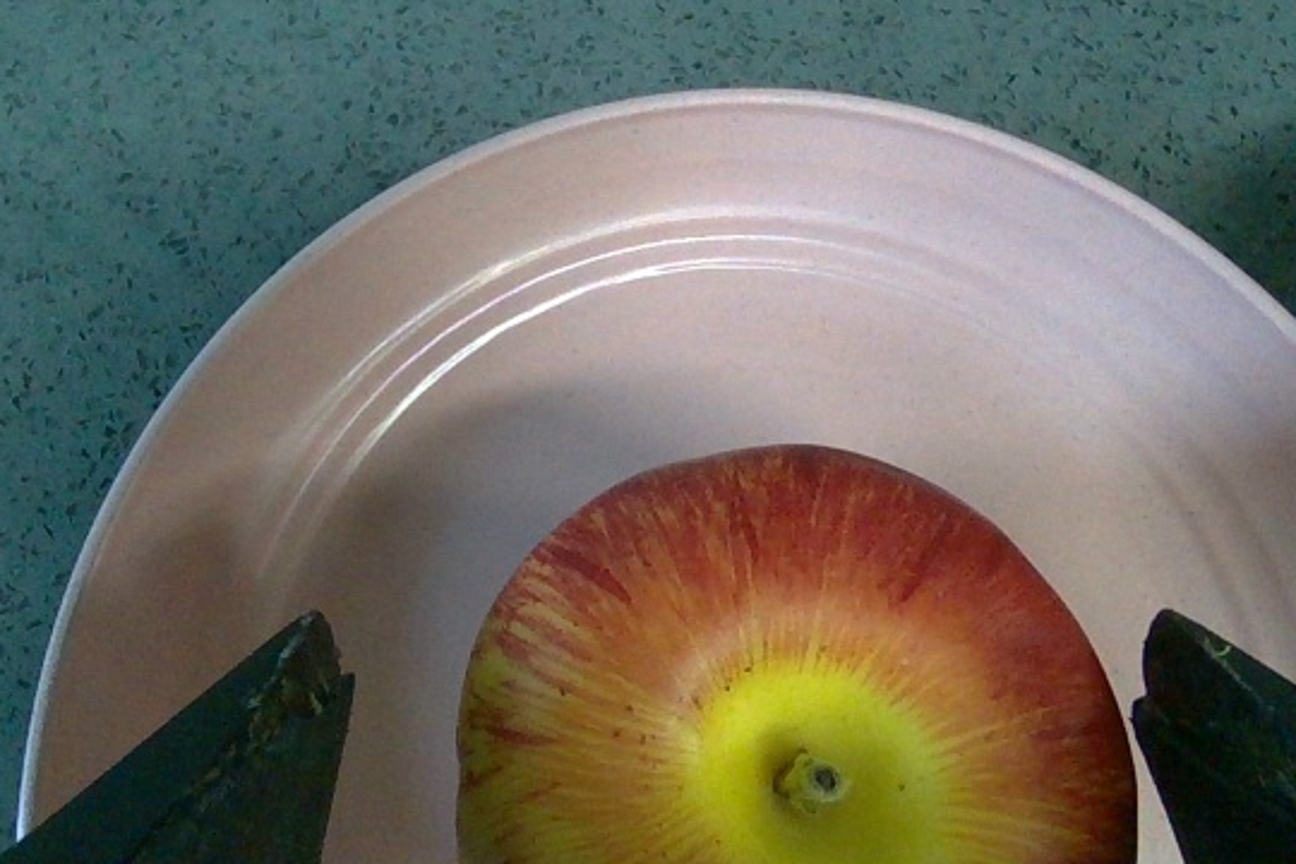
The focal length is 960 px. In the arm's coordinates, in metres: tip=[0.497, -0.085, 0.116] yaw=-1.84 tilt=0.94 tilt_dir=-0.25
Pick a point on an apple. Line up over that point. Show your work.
Apple: pixel (790, 733)
Spot straight below the gripper: (721, 625)
Offset right in the image ≈ 0.005 m
Offset up in the image ≈ -0.012 m
Image right, in the arm's axes = (cos(yaw), sin(yaw)) = (cos(-1.84), sin(-1.84)) = (-0.266, -0.964)
Image up, in the arm's axes = (-sin(yaw), cos(yaw)) = (0.964, -0.266)
Move = offset right × image right + offset up × image up = 0.005 × (-0.266, -0.964) + (-0.012) × (0.964, -0.266) = (-0.013, -0.002) m
Goal = tip + move = (0.497, -0.085) + (-0.013, -0.002) = (0.484, -0.087) m
Distance to move = √((-0.013)² + (-0.002)²) = 0.013 m
Already lined up (within 0.02 m)? 0.013 < 0.02, so yes
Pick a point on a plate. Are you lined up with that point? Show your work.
Plate: pixel (625, 289)
Spot straight below the gripper: (721, 625)
Offset right in the image ≈ -0.012 m
Offset up in the image ≈ 0.067 m
Image right, in the arm's axes = (cos(yaw), sin(yaw)) = (cos(-1.84), sin(-1.84)) = (-0.266, -0.964)
Image up, in the arm's axes = (-sin(yaw), cos(yaw)) = (0.964, -0.266)
Move = offset right × image right + offset up × image up = -0.012 × (-0.266, -0.964) + 0.067 × (0.964, -0.266) = (0.068, -0.006) m
Goal = tip + move = (0.497, -0.085) + (0.068, -0.006) = (0.565, -0.091) m
Distance to move = √(0.068² + (-0.006)²) = 0.068 m
Lined up (within 0.02 m)? 0.068 ≥ 0.02, so no
